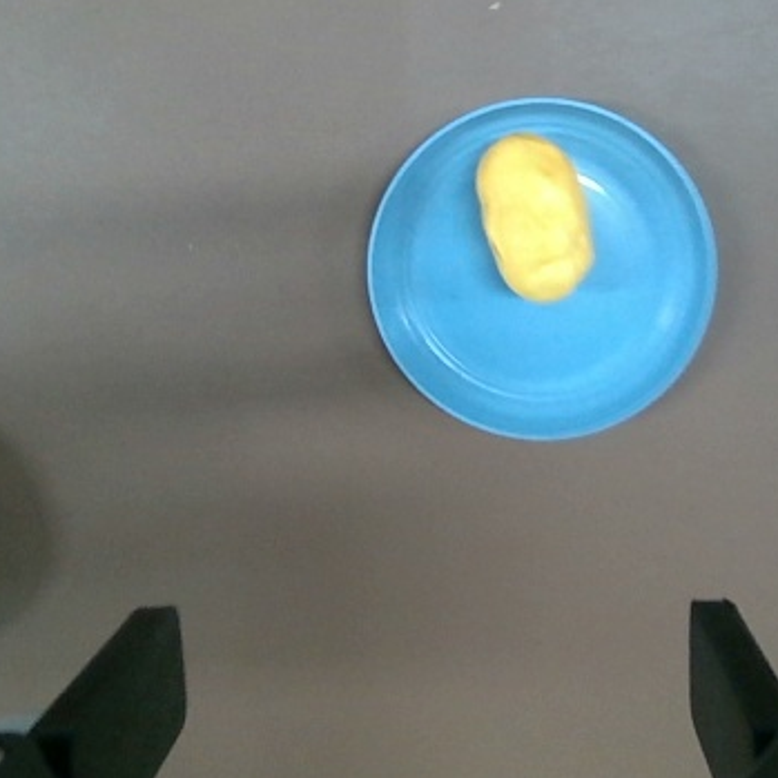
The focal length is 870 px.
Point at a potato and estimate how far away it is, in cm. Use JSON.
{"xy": [529, 190], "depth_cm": 44.6}
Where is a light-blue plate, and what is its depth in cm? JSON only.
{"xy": [524, 368], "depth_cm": 51.5}
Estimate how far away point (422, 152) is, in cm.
47.5
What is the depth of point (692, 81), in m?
0.479
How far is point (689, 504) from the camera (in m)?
0.534
